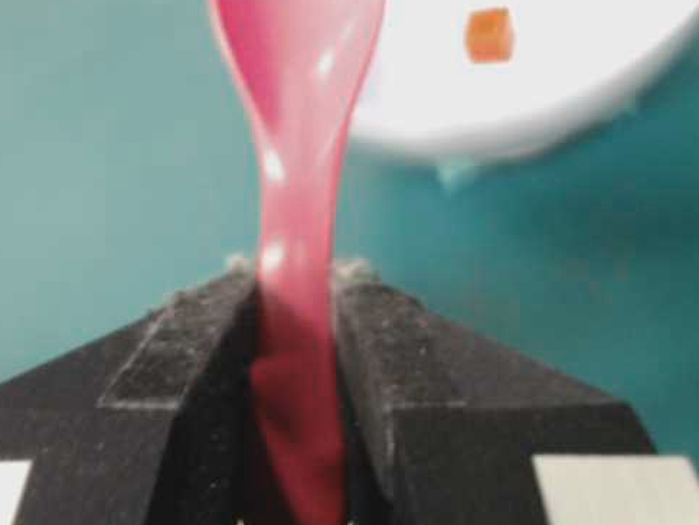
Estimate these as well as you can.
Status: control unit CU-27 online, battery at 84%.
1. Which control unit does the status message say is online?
CU-27
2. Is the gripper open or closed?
The gripper is closed around an object.
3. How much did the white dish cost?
Can't tell from the photo
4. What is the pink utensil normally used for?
Scooping or eating food
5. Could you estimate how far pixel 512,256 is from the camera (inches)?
In this image, the depth of pixel 512,256 is roughly 11.5 in.
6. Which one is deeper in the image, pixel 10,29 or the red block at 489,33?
In terms of distance to the camera, between the red block at 489,33 and pixel 10,29 the larger belongs to pixel 10,29.
